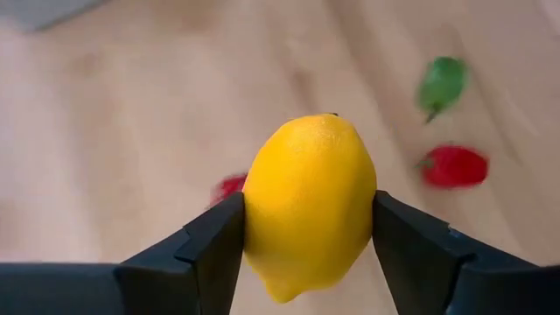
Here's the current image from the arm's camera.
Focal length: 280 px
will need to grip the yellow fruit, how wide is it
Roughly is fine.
0.04 meters

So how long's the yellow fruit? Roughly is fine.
0.06 meters

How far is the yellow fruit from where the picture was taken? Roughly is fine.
0.09 meters

